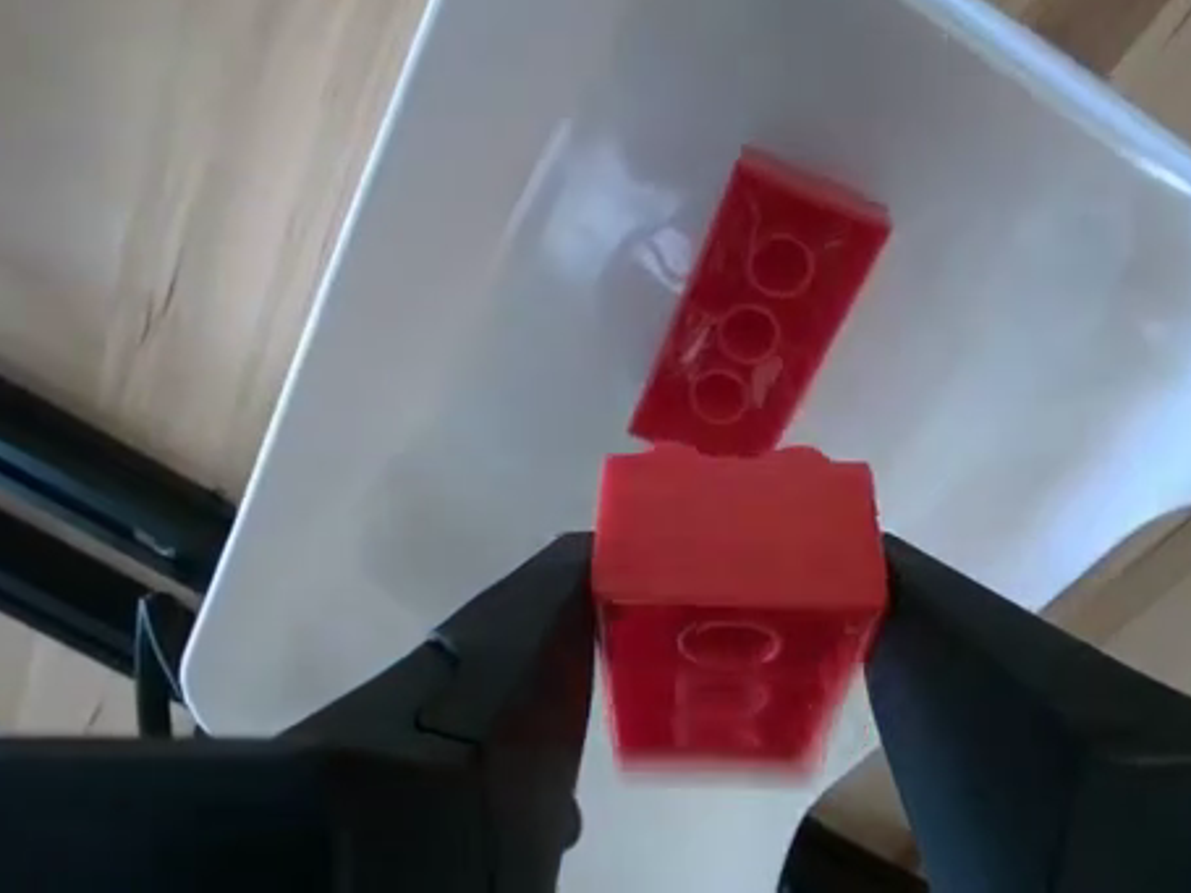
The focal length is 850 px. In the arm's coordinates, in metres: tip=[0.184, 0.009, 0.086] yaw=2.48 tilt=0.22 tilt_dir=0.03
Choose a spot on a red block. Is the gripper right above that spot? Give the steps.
Red block: pixel (739, 566)
Spot straight below the gripper: (739, 577)
Offset right in the image ≈ 0.001 m
Offset up in the image ≈ 0.011 m
Image right, in the arm's axes = (cos(yaw), sin(yaw)) = (cos(2.48), sin(2.48)) = (-0.789, 0.614)
Image up, in the arm's axes = (-sin(yaw), cos(yaw)) = (-0.614, -0.789)
Move = offset right × image right + offset up × image up = 0.001 × (-0.789, 0.614) + 0.011 × (-0.614, -0.789) = (-0.008, -0.008) m
New position = tip + move = (0.184, 0.009) + (-0.008, -0.008) = (0.176, 0.001) m
Distance to move = √((-0.008)² + (-0.008)²) = 0.011 m
Lined up (within 0.02 m)? 0.011 < 0.02, so yes
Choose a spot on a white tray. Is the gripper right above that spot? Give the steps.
White tray: pixel (1121, 357)
Spot straight below the gripper: (739, 577)
Offset right in the image ≈ 0.076 m
Offset up in the image ≈ -0.006 m (measured parallel to the ground, though from here the point appears above the landing spot)
Image right, in the arm's axes = (cos(yaw), sin(yaw)) = (cos(2.48), sin(2.48)) = (-0.789, 0.614)
Image up, in the arm's axes = (-sin(yaw), cos(yaw)) = (-0.614, -0.789)
Move = offset right × image right + offset up × image up = 0.076 × (-0.789, 0.614) + (-0.006) × (-0.614, -0.789) = (-0.056, 0.051) m
New position = tip + move = (0.184, 0.009) + (-0.056, 0.051) = (0.128, 0.060) m
Distance to move = √((-0.056)² + 0.051²) = 0.076 m
Lined up (within 0.02 m)? 0.076 ≥ 0.02, so no
